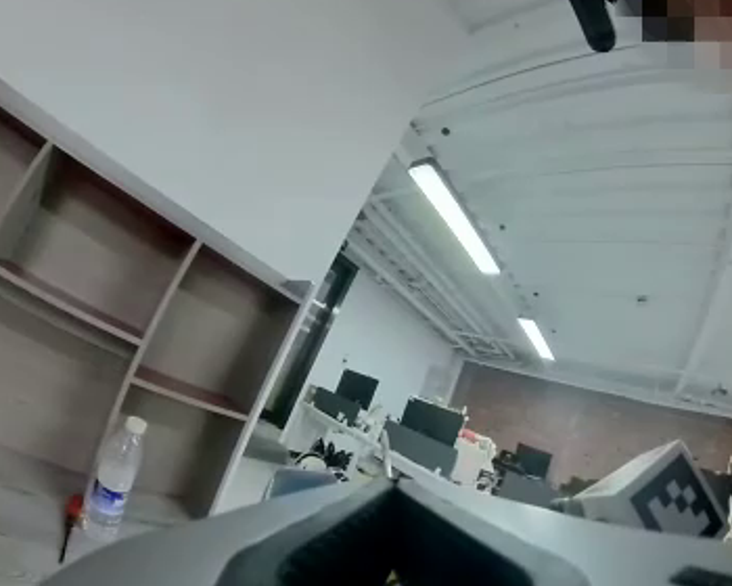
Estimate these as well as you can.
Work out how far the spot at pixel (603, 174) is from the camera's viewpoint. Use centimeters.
164.3 centimeters
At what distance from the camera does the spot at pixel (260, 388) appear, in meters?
0.611 meters
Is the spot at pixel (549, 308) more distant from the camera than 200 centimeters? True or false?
True
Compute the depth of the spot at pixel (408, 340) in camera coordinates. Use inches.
186.5 inches
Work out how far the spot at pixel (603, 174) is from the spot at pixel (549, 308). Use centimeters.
205.9 centimeters
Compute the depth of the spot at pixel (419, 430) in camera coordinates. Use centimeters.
254.0 centimeters
